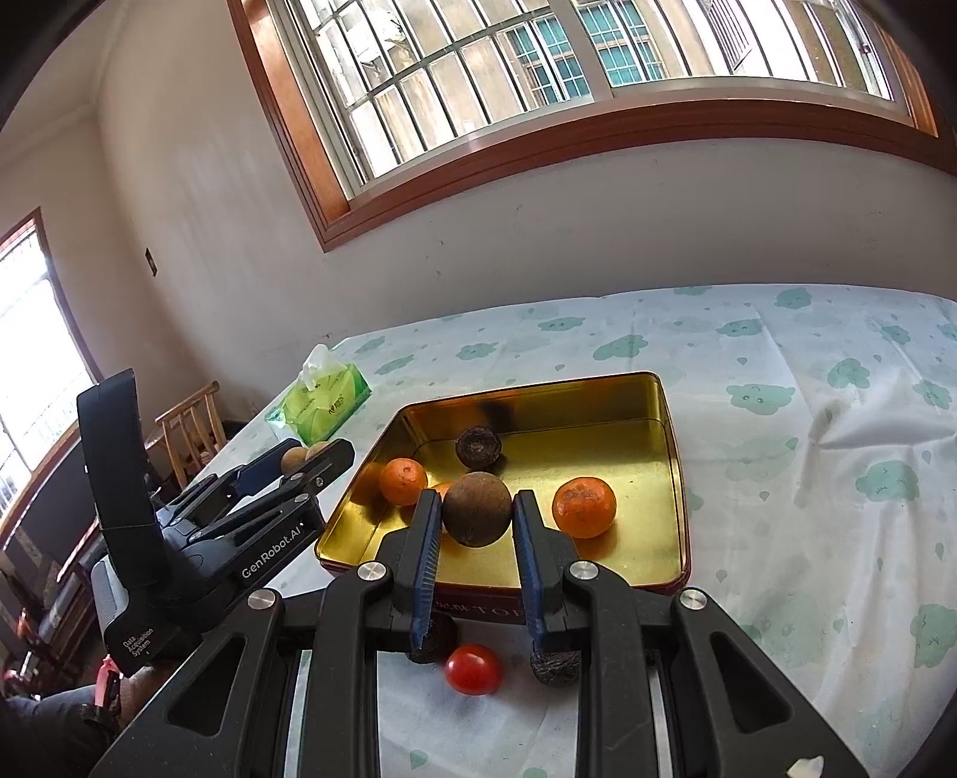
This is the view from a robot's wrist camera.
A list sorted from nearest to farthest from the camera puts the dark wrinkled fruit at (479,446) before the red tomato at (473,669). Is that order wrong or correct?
wrong
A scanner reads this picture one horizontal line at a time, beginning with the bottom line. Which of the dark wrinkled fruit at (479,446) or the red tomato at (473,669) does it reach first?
the red tomato
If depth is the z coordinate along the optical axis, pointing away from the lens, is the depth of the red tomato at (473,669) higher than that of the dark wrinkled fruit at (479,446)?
no
